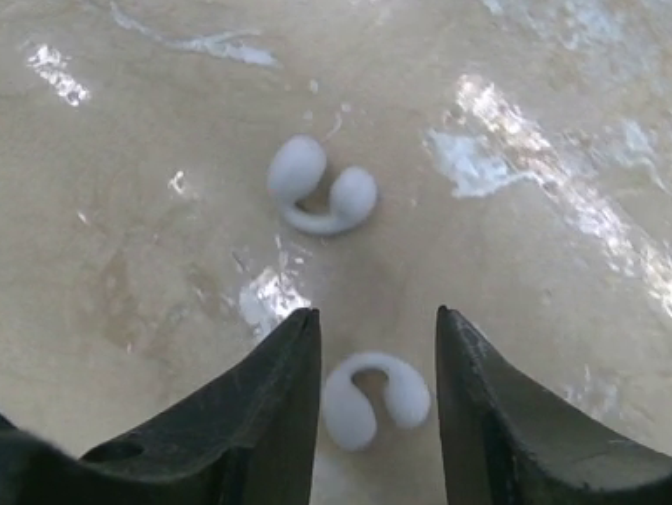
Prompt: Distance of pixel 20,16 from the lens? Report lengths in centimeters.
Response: 18.6 centimeters

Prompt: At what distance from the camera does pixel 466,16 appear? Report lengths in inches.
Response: 6.9 inches

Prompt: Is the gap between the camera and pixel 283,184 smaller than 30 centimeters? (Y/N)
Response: Y

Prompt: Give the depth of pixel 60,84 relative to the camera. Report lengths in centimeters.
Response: 18.7 centimeters

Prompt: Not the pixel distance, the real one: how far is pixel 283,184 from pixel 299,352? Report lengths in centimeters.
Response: 6.5 centimeters

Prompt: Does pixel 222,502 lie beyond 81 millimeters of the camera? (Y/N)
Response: N

